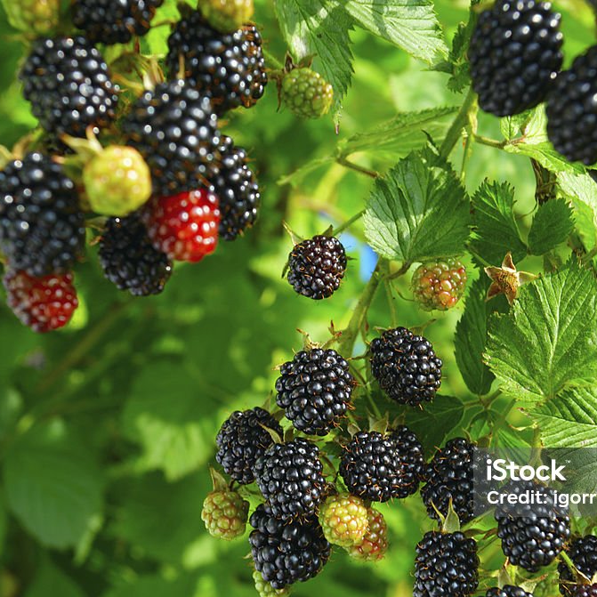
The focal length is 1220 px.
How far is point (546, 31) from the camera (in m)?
0.289
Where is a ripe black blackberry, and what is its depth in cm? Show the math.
Position in the image: (34, 216)
Opposite edges: (11, 162), (58, 273)
Apparent size = √((58 − 11)² + (273 − 162)²) = 121 px
True size ≈ 2.8 cm
Depth = focal length × true size ÷ apparent size = 1220 × 2.8 ÷ 121 = 28.2 cm
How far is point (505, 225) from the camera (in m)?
0.345
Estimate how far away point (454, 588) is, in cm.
31.5
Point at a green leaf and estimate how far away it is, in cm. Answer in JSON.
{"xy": [555, 338], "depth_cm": 32.9}
